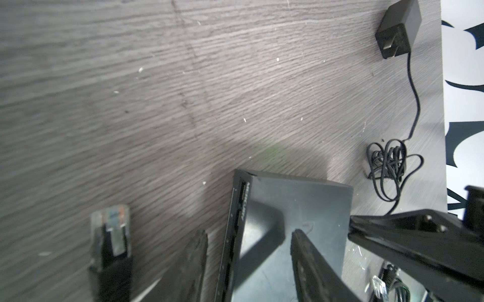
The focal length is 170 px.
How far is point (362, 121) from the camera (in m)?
0.19
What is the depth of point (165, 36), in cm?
8.5
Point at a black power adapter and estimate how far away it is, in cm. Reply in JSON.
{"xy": [397, 28], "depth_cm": 17.8}
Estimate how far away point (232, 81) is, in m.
0.10
